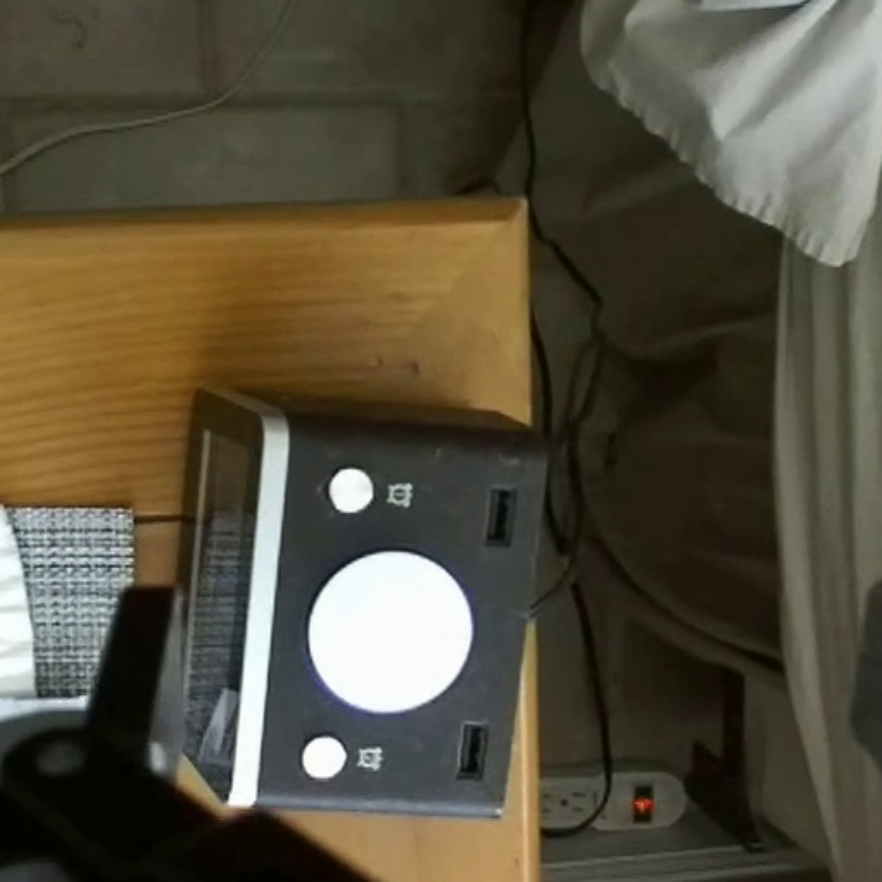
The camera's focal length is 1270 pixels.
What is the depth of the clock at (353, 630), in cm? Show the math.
Real size ≈ 9.9 cm
Endpoints: (339, 811), (372, 408)
Apparent size = √((372 - 339)² + (811 - 408)²) = 404 px
Depth = focal length × real size / apparent size = 1270 × 9.9 / 404 = 31.1 cm
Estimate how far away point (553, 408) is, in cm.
97.8
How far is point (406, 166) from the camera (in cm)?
100.7
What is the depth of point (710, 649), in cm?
83.6
